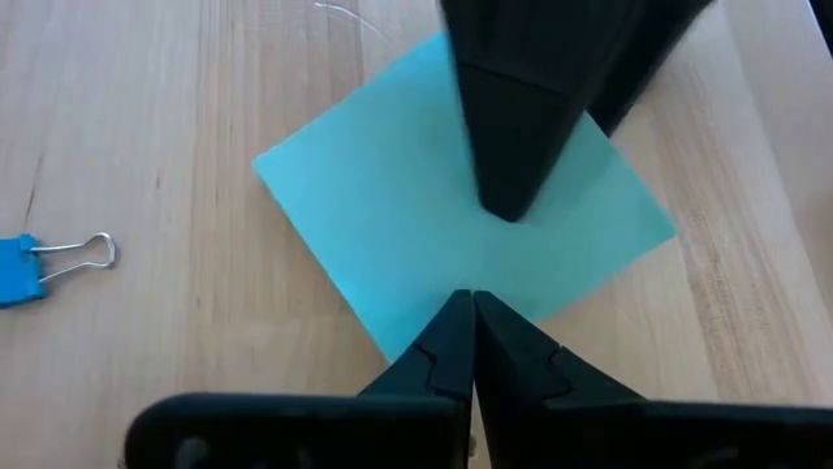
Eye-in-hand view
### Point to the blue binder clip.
column 18, row 271

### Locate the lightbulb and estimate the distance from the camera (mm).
I can't tell, because I don't see any lightbulb.

